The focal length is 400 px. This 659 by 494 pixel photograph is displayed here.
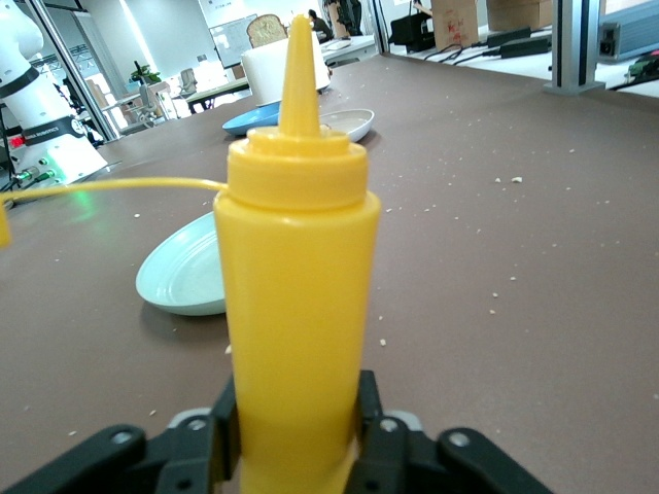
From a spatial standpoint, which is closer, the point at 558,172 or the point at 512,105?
the point at 558,172

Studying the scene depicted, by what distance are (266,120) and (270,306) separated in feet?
2.950

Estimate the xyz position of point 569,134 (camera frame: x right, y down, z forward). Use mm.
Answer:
(261, -126, 433)

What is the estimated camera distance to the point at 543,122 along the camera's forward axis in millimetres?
486

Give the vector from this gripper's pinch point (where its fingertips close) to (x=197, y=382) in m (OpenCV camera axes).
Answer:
(-0.077, 0.027, 0.093)

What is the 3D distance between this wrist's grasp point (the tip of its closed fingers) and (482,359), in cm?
10.2

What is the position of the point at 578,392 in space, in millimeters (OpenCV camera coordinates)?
(113, 66, 181)

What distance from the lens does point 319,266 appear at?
0.304 feet

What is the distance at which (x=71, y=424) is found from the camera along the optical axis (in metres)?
0.256

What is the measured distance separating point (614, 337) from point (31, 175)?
1.192 meters

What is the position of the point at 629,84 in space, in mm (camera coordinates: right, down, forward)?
(391, -215, 519)

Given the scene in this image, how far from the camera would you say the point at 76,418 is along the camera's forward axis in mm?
259

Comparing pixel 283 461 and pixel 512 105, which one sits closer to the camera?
pixel 283 461

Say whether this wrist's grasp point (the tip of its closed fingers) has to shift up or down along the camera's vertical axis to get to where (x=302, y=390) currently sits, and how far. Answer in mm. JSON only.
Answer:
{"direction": "up", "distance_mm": 21}

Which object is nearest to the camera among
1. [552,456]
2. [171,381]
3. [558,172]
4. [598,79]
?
[552,456]

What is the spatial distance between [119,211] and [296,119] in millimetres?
671

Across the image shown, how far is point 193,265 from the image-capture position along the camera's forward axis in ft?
1.309

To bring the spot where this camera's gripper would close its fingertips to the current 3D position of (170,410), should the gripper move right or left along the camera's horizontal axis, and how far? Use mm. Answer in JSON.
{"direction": "left", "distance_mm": 88}

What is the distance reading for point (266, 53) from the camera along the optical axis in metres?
1.136

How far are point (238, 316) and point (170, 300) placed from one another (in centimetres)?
25.6

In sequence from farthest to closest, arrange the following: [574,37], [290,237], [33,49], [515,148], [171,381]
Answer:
[33,49]
[574,37]
[515,148]
[171,381]
[290,237]

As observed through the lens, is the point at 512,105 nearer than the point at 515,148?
No

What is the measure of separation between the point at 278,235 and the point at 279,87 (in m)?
1.200

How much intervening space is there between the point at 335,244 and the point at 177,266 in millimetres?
344

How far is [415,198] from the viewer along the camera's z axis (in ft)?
1.316

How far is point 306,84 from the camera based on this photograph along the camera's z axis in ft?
0.294

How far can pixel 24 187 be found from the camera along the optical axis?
97.3 centimetres
